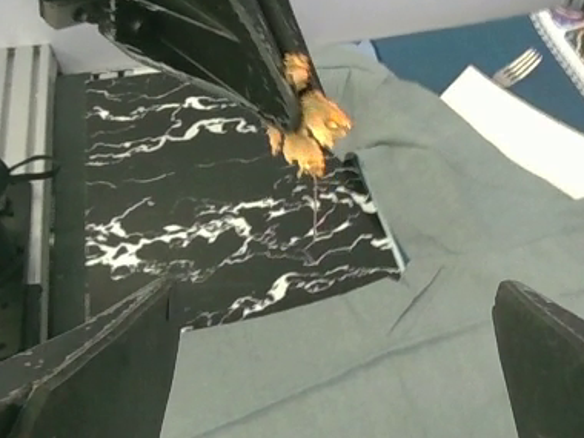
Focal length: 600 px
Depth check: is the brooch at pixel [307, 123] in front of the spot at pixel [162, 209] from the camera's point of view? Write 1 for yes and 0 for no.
1
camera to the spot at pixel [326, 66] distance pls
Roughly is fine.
70 cm
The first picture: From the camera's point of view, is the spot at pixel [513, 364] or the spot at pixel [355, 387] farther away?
the spot at pixel [355, 387]
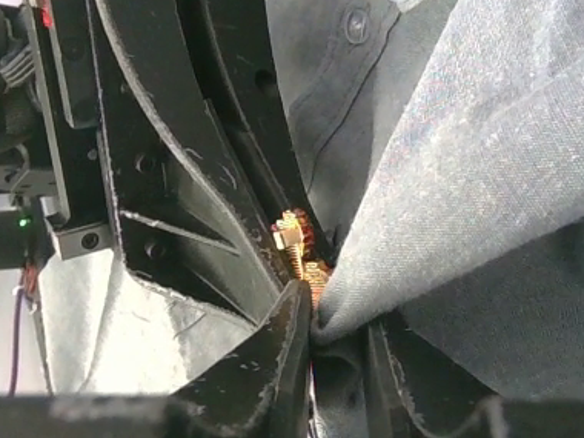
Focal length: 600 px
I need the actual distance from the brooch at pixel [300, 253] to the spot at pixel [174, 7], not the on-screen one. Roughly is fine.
8 cm
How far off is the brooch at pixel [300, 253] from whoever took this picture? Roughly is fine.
15 cm
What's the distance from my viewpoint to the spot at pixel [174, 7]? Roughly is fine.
17 cm
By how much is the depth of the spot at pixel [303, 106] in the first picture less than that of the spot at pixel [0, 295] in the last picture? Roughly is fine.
65 cm
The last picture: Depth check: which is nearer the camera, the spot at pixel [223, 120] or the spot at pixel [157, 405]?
the spot at pixel [157, 405]
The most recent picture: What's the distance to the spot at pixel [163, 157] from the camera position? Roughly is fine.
19 cm
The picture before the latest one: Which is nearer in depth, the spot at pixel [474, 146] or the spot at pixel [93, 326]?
the spot at pixel [93, 326]
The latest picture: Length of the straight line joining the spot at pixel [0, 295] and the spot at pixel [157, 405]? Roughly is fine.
92 cm
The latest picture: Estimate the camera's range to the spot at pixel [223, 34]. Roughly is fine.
17 cm
